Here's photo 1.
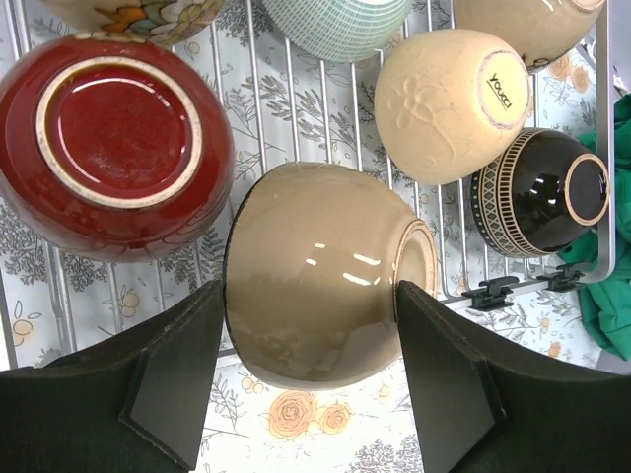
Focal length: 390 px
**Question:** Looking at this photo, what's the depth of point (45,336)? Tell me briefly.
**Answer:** Point (45,336) sits about 0.237m away.

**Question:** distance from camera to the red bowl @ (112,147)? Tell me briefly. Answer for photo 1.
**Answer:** Approximately 0.151m.

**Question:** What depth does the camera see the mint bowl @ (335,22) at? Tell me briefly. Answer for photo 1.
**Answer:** Depth: 0.229m.

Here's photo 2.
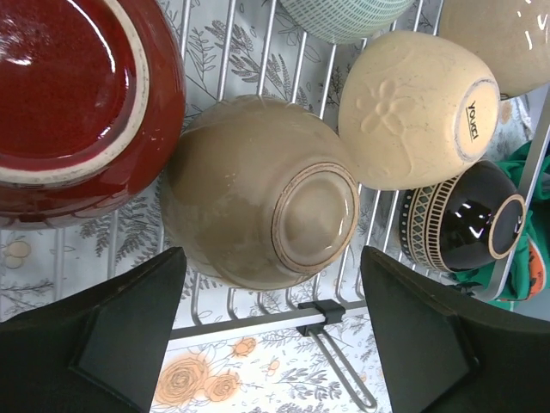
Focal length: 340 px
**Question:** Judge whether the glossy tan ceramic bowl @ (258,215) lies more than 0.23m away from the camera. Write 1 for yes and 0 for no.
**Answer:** 0

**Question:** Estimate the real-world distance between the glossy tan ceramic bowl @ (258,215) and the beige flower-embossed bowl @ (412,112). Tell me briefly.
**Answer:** About 0.121m, straight-line.

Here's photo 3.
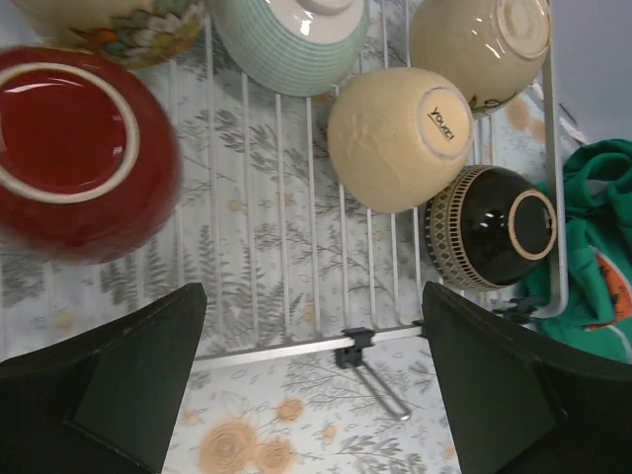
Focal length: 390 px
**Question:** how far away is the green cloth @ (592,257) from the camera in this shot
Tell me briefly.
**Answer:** It's about 0.367m away.

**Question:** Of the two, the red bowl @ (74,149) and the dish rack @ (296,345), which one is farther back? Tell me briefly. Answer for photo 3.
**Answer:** My answer is the dish rack.

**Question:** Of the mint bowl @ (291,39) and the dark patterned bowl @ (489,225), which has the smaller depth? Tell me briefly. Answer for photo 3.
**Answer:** The mint bowl, I think.

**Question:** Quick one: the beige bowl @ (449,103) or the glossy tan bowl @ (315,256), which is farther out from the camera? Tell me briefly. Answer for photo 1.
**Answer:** That's the beige bowl.

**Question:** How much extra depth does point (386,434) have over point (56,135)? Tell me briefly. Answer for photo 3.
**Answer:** Around 0.198m, I think.

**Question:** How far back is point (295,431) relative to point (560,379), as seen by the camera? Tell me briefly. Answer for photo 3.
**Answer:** Estimated 0.257m.

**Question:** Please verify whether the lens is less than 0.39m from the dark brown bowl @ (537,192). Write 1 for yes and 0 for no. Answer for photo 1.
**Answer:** 1

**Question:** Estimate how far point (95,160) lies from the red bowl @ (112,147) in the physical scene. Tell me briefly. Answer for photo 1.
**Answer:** About 0.008m, straight-line.

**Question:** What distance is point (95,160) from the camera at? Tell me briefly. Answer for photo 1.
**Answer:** Its depth is about 0.149m.

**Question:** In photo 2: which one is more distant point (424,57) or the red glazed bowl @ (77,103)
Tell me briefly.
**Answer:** The more distant is point (424,57).

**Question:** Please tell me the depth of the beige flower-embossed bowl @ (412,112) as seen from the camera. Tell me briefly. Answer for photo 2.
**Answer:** Roughly 0.196m.

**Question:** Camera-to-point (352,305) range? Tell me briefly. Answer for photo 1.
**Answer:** Somewhere near 0.137m.

